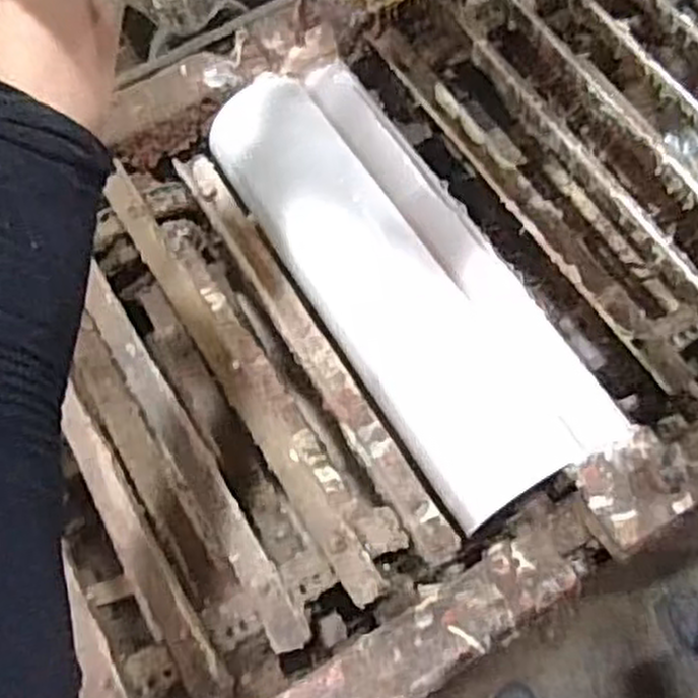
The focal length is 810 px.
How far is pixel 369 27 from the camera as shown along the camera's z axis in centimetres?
82.7

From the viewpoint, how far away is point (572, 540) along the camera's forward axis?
0.605 meters

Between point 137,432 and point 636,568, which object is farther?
point 636,568

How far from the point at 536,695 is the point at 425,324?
0.963 metres

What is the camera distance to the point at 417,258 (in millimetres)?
720

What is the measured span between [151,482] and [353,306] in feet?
0.759

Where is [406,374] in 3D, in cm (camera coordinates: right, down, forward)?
(4.9, 2.2, 69.5)

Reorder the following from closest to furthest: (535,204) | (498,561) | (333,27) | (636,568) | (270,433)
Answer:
1. (498,561)
2. (270,433)
3. (535,204)
4. (333,27)
5. (636,568)

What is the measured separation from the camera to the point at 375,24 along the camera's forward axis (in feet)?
2.754

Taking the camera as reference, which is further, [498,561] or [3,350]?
[498,561]

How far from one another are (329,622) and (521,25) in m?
0.615

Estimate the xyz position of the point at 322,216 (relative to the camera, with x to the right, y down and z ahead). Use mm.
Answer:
(-24, -117, 711)

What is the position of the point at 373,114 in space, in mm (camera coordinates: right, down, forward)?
(24, -228, 779)

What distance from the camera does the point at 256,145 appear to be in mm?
757

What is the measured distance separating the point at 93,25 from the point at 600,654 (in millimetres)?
1411

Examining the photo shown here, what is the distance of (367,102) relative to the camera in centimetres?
78.2

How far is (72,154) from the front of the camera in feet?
1.037

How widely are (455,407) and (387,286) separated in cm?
12.4

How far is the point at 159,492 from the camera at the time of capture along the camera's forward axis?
2.251ft

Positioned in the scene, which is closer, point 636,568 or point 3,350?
point 3,350

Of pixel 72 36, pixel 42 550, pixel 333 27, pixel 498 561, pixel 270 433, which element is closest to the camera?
pixel 42 550

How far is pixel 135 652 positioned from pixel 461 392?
0.329m

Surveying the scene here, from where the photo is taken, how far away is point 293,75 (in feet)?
2.618
